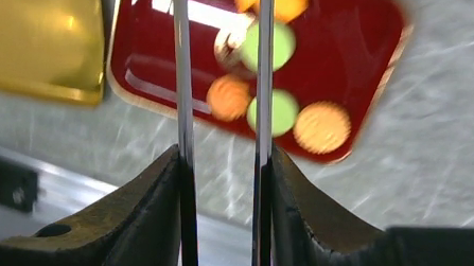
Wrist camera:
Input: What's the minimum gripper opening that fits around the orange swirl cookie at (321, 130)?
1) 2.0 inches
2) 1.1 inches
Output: 1) 2.0 inches
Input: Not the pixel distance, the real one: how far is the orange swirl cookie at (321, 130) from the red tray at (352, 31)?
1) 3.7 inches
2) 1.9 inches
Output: 1) 3.7 inches
